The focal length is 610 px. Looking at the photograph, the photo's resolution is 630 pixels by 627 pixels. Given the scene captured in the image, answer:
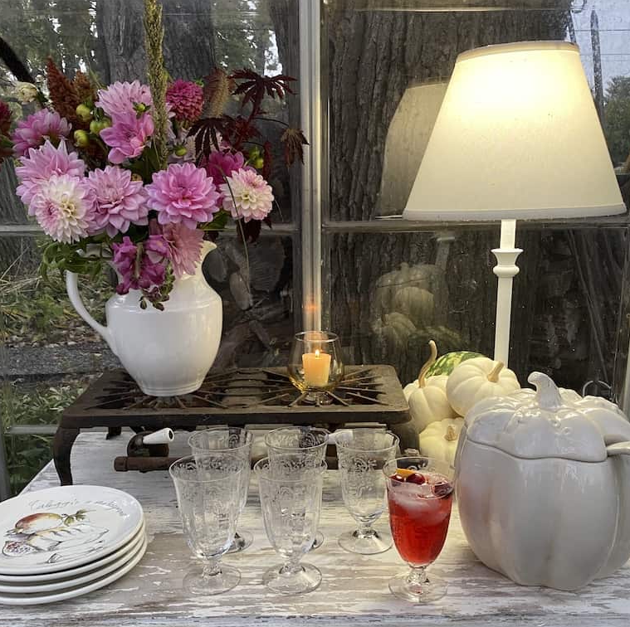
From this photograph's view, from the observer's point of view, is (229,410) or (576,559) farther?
(229,410)

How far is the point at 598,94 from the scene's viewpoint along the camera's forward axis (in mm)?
1406

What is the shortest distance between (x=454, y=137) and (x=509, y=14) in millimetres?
505

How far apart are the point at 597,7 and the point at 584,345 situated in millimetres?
792

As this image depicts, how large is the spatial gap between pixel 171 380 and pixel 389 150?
75 centimetres

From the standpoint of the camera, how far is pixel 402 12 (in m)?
1.38

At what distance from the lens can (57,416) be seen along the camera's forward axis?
1.63 meters

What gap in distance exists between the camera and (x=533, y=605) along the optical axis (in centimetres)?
81

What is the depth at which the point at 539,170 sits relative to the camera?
1.01 m

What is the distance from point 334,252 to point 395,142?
0.98 ft

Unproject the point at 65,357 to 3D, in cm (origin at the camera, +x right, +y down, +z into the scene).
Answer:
(-65, 12, 160)

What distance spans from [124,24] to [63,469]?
1.00 meters

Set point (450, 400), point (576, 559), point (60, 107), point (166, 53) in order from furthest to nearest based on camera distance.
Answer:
point (166, 53)
point (450, 400)
point (60, 107)
point (576, 559)

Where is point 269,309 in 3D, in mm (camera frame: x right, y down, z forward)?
(-115, -9, 1537)

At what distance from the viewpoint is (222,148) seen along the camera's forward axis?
3.58 feet

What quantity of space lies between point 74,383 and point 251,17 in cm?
102

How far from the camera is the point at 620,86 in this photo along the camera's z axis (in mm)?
1408

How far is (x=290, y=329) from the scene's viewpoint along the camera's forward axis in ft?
5.10

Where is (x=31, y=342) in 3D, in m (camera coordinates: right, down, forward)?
(-0.74, 0.07, 1.60)

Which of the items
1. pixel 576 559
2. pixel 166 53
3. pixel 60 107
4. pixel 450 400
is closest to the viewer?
pixel 576 559

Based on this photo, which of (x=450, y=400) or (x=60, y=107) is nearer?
(x=60, y=107)

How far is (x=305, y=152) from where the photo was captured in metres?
1.45

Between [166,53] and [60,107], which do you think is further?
[166,53]
